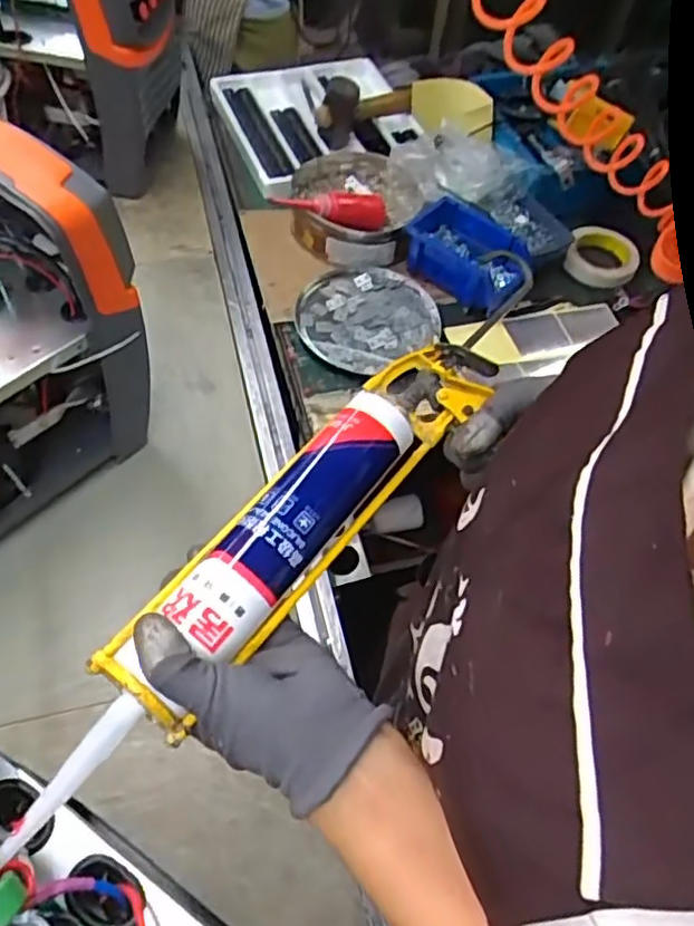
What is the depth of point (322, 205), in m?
0.928
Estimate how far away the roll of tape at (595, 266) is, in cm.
101.6
